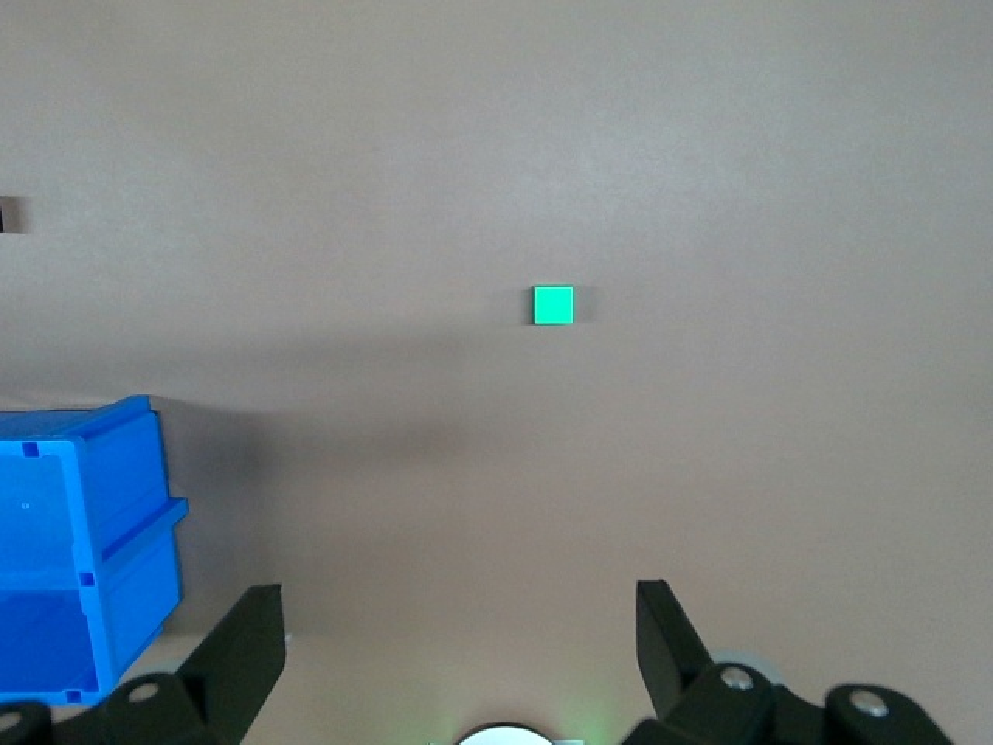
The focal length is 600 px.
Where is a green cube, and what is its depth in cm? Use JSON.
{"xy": [553, 298], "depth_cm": 56.2}
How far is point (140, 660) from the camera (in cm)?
69.3
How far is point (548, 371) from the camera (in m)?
0.606
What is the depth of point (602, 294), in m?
0.588
